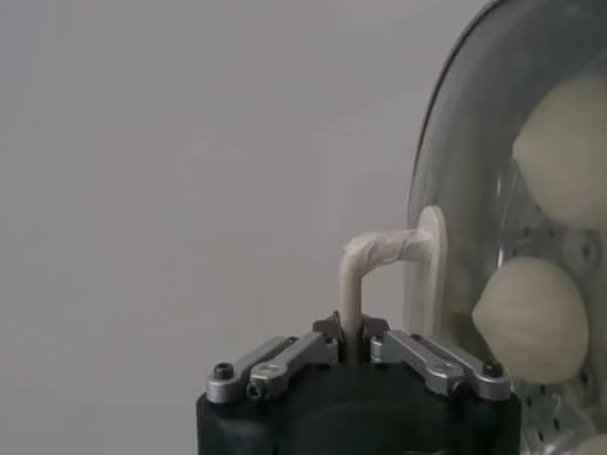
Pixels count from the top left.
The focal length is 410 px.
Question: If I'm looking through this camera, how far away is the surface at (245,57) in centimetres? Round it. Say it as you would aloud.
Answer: forty-eight centimetres

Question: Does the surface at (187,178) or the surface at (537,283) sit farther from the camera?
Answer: the surface at (187,178)

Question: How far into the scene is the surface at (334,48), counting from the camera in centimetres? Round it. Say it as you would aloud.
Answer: forty-eight centimetres

